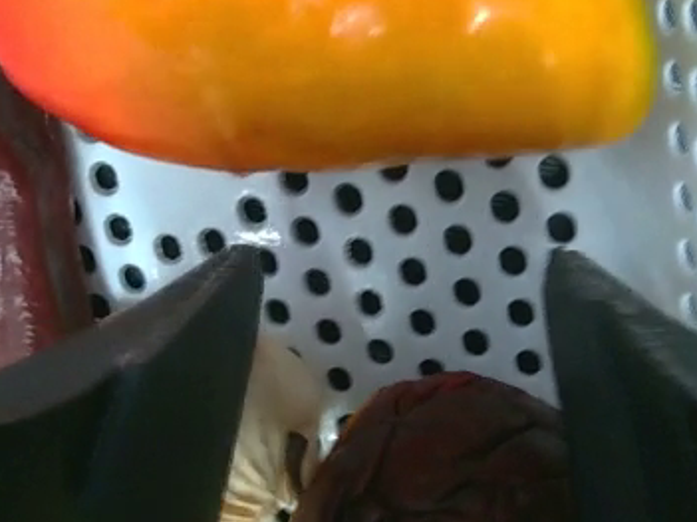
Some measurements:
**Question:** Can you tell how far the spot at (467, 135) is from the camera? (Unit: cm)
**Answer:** The camera is 11.1 cm from the spot at (467, 135).

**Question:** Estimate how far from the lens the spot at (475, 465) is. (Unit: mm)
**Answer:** It's roughly 120 mm from the lens.

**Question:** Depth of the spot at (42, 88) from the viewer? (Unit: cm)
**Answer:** Roughly 11.9 cm.

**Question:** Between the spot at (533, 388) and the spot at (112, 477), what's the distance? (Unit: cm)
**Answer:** roughly 11.0 cm

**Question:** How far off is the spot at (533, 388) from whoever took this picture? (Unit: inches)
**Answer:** I'd say 6.6 in.

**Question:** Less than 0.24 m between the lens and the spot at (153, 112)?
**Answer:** yep

